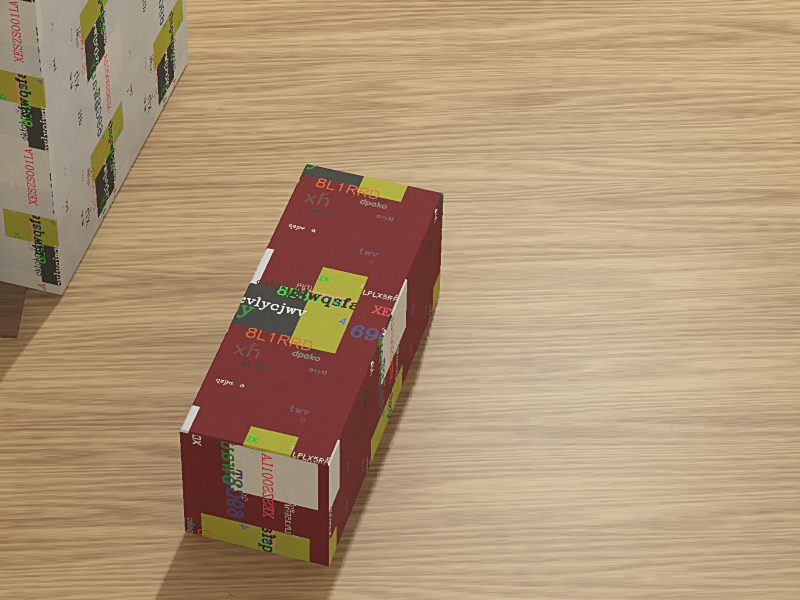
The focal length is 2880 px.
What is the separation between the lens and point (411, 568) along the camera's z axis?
1375mm

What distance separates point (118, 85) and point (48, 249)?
10.0 centimetres

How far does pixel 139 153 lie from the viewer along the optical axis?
157.8cm

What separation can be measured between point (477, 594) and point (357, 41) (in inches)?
16.08

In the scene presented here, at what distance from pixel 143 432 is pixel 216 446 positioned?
106 mm

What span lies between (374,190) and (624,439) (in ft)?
0.582

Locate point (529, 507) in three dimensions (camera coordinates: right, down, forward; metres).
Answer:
(0.063, 0.101, 1.403)

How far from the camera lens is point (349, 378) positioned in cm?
136.1

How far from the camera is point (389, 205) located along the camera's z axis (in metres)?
1.445

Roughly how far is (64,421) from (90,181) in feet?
0.454

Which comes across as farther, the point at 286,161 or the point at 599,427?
the point at 286,161

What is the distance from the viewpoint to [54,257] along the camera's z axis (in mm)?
1478

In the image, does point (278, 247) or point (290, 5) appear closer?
point (278, 247)

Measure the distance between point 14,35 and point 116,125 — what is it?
0.155 metres

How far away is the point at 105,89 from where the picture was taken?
1492 millimetres

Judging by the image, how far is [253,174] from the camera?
156.8 cm

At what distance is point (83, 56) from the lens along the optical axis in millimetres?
1445

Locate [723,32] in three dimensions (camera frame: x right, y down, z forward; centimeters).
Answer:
(18.6, -15.4, 165.9)

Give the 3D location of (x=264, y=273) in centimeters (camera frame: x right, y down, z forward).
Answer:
(-6.6, -1.3, 140.9)

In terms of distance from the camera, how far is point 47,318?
4.881ft

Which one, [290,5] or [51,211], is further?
[290,5]
